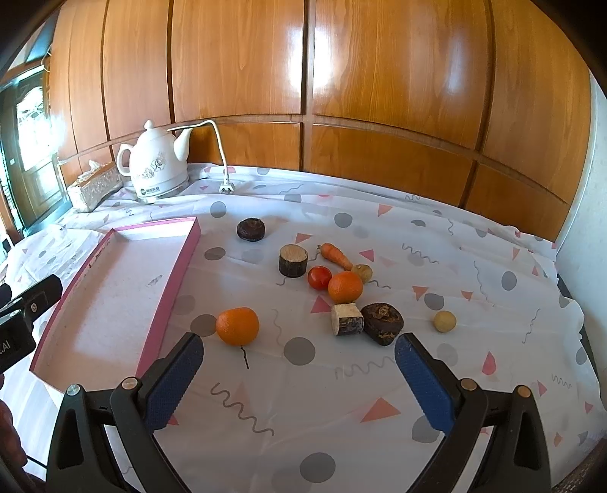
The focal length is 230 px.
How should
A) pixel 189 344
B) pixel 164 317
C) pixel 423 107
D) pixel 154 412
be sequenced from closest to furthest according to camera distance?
pixel 154 412, pixel 189 344, pixel 164 317, pixel 423 107

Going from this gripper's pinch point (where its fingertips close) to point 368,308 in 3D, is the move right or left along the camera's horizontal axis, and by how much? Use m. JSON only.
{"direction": "right", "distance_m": 0.073}

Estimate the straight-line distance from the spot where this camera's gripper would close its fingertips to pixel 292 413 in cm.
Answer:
9.6

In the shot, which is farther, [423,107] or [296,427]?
[423,107]

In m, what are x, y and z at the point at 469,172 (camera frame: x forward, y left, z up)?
(0.388, -0.379, 0.206)

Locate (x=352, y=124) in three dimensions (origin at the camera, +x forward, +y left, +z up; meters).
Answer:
(0.419, -0.112, 0.295)

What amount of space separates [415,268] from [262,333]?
0.240m

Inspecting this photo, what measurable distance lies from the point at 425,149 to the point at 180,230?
0.502 meters

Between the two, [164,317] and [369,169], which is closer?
[164,317]

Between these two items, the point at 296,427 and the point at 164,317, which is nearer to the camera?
the point at 296,427

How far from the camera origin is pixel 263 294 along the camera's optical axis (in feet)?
0.891

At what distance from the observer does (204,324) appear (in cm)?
23.1

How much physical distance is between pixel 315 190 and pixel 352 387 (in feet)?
1.255

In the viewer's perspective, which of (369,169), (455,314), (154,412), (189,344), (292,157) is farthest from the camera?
(292,157)

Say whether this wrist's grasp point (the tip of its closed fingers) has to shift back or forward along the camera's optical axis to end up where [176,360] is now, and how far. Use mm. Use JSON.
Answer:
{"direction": "back", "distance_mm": 50}

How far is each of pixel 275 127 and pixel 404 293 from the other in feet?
1.427

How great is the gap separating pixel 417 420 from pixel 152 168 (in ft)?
2.053

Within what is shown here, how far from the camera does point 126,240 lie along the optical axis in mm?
340

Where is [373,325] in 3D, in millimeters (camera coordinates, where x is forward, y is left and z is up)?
(221, -75, -61)

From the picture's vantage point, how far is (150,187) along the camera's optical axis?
44.7cm

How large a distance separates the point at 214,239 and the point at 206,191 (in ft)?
0.687

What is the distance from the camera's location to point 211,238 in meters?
0.346

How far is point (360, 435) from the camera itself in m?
0.150

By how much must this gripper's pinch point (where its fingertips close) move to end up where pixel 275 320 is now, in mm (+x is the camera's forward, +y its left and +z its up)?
(114, 26, -23)

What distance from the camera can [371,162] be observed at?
45.6 centimetres

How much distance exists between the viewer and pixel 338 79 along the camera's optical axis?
0.354 meters

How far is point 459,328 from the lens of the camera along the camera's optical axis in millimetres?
235
